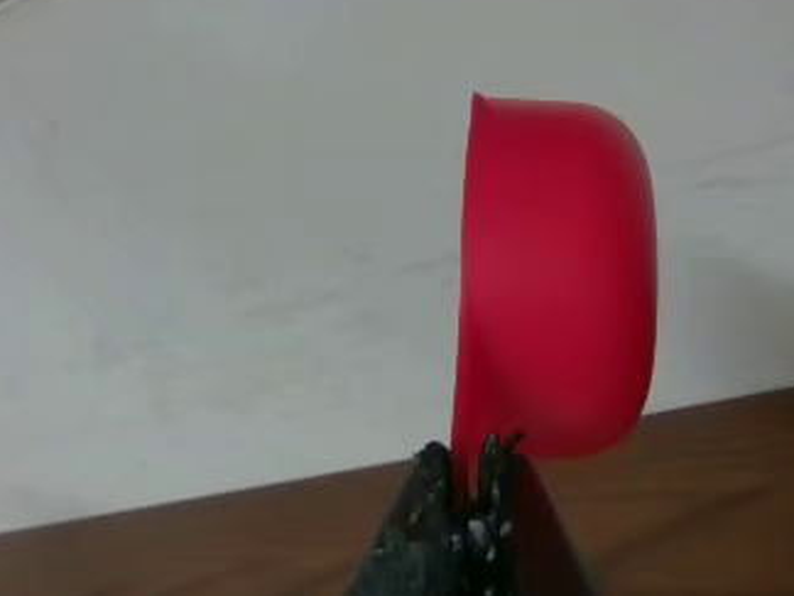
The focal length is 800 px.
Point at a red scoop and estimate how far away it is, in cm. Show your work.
Pixel: (555, 221)
Opposite edges: (461, 285), (655, 294)
Span in pixels = √((655 − 461)² + (294 − 285)²) = 194 px
Real span ≈ 2.5 cm
Distance from the camera = focal length × real span ÷ span in pixels = 800 × 2.5 ÷ 194 = 10.3 cm
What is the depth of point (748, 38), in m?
0.359
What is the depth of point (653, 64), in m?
0.373
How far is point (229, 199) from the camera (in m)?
0.451
